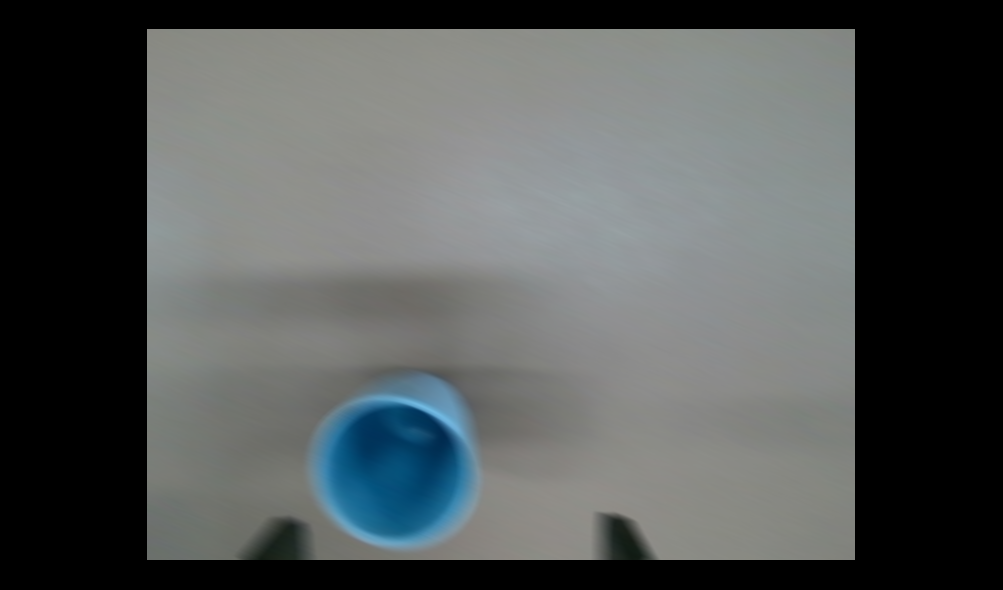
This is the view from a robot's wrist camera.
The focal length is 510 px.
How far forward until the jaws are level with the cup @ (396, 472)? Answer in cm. About 14.8 cm, forward only.
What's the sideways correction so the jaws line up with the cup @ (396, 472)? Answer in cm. Close to 4.5 cm left.
